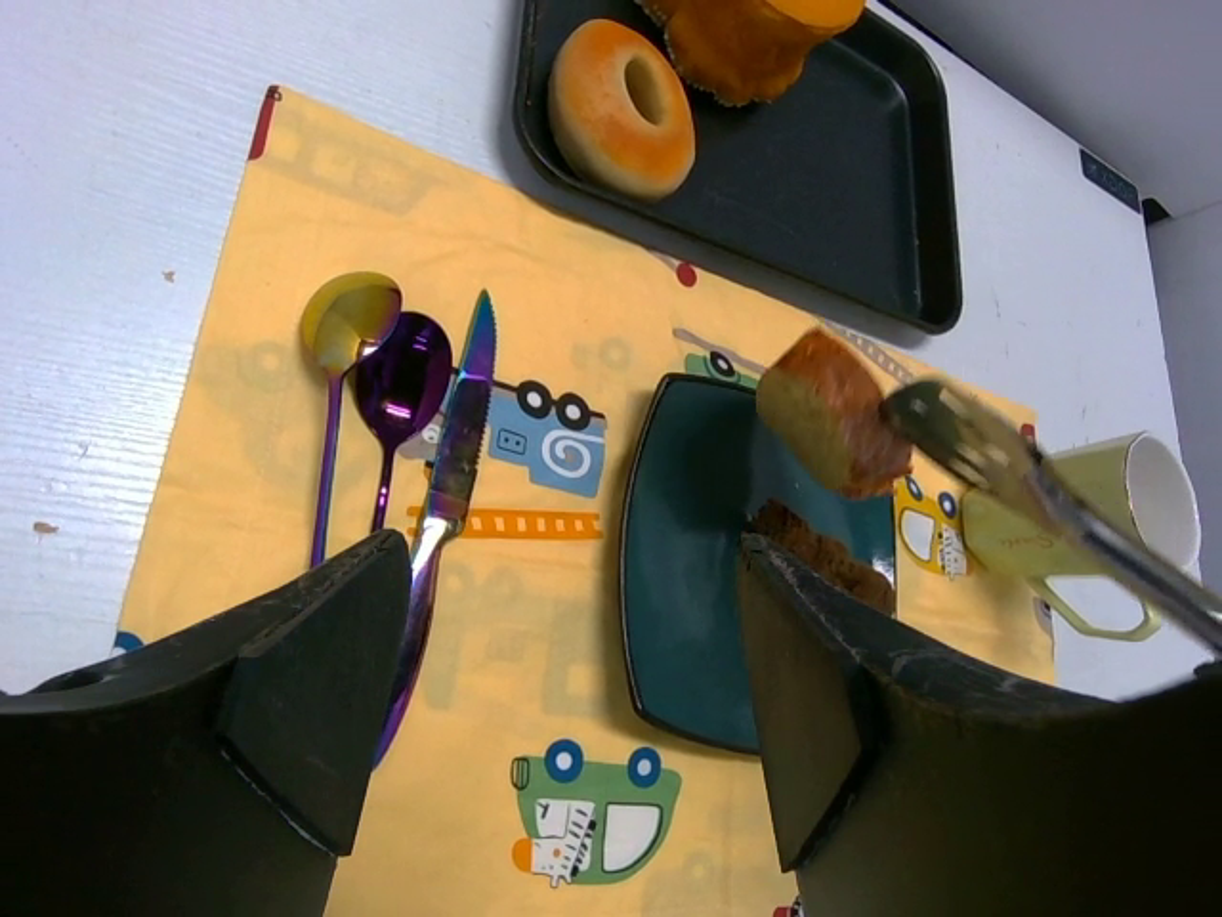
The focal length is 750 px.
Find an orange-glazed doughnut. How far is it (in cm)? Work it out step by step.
Pixel: (617, 100)
Opposite edges: (550, 79), (693, 137)
Span in the image = √((693 - 550)² + (137 - 79)²) = 154 px
Physical span ≈ 8.2 cm
Depth = focal length · physical span / span in the image = 750 · 8.2 / 154 = 39.9 cm
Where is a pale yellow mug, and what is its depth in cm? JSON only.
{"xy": [1135, 482], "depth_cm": 41.8}
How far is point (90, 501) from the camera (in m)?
0.26
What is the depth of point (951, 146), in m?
0.60
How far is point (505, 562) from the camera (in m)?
0.34
